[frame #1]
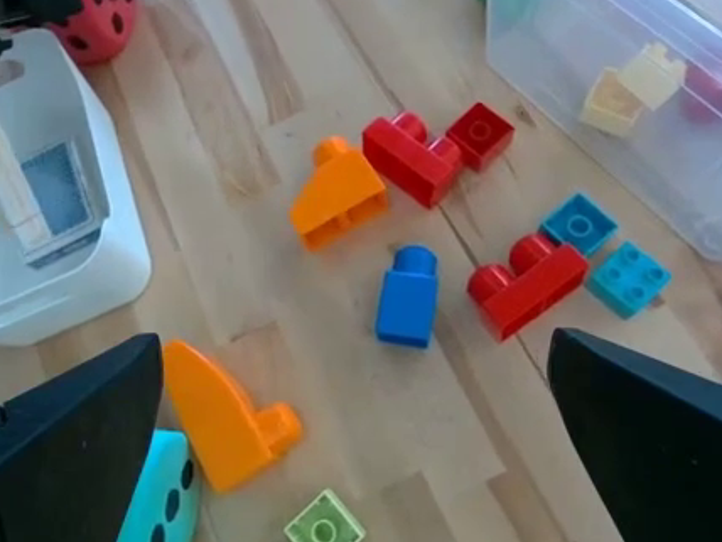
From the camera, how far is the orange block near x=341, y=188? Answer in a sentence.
It's roughly 0.355 m from the lens.
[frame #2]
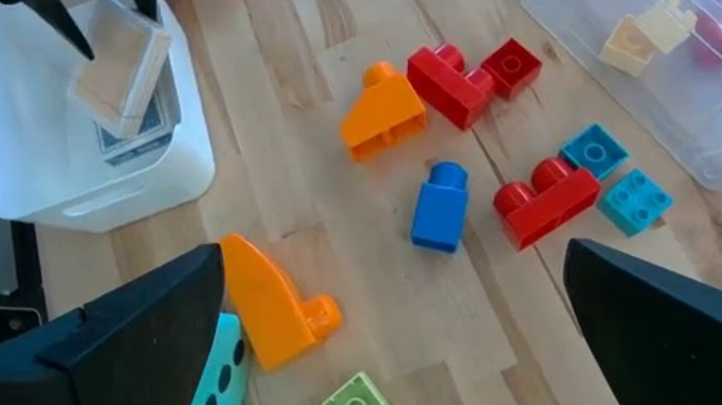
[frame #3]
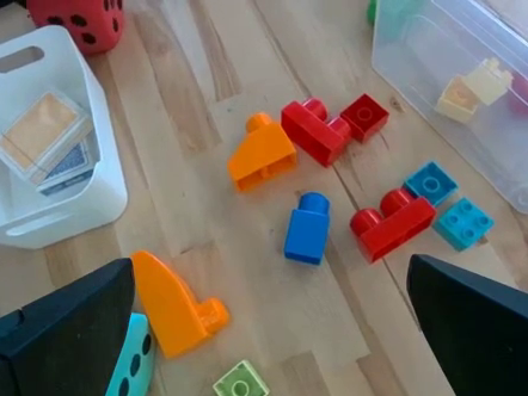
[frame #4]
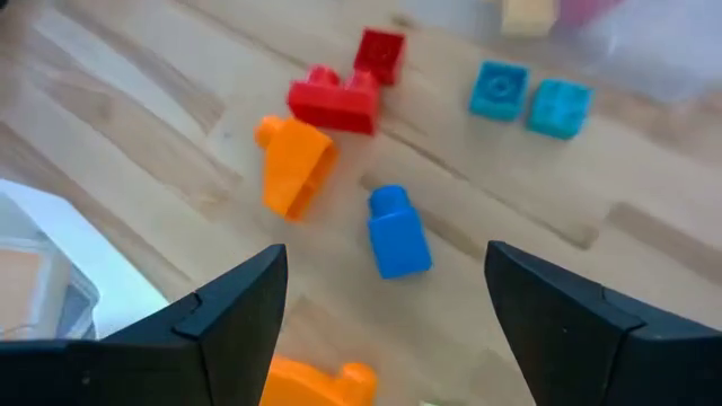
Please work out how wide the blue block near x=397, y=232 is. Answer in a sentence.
It measures about 0.034 m.
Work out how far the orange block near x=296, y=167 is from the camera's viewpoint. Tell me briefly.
0.250 m from the camera.
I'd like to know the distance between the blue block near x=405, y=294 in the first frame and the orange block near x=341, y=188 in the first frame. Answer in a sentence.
That's roughly 0.082 m.
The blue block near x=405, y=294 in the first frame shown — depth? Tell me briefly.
Somewhere near 0.325 m.
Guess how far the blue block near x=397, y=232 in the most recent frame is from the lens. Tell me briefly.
Close to 0.231 m.
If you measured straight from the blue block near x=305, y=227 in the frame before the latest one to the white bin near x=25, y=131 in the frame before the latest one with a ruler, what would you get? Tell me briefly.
Estimated: 0.294 m.
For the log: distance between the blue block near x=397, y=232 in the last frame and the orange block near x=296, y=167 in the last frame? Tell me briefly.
Roughly 0.082 m in a straight line.
